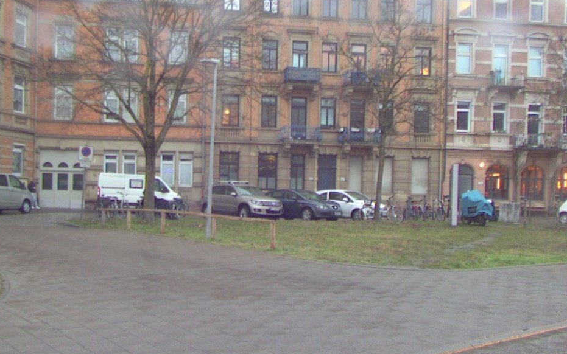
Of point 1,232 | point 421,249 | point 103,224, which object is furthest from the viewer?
point 103,224

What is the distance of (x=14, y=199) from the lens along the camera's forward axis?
27637 millimetres

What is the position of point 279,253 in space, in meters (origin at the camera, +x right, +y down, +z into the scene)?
(-0.09, 1.56, 12.74)

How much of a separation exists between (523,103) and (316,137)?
14.7 m

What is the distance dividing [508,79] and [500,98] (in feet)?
4.54

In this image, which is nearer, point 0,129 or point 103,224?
point 103,224

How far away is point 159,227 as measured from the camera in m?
18.5

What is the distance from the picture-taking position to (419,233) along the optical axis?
2053 centimetres

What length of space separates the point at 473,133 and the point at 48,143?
1085 inches

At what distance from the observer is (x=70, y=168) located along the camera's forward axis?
36105 millimetres

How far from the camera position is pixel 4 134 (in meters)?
32.6

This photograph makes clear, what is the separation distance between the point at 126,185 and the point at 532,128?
27.6 m

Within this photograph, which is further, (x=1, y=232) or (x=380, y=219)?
(x=380, y=219)

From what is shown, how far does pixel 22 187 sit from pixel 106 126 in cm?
891

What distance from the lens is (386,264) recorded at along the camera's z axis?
1157cm

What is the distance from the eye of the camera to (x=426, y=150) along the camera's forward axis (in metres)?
41.4

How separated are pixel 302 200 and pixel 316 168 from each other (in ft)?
44.2

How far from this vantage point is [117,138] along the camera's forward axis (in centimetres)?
3646

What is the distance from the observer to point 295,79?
38.2 meters

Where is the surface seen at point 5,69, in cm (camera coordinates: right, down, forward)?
(-1567, -589, 3267)

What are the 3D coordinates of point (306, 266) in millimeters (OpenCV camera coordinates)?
(402, 1580, 11086)

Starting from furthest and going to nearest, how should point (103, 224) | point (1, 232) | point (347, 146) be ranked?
1. point (347, 146)
2. point (103, 224)
3. point (1, 232)

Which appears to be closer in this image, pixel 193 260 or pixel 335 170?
pixel 193 260
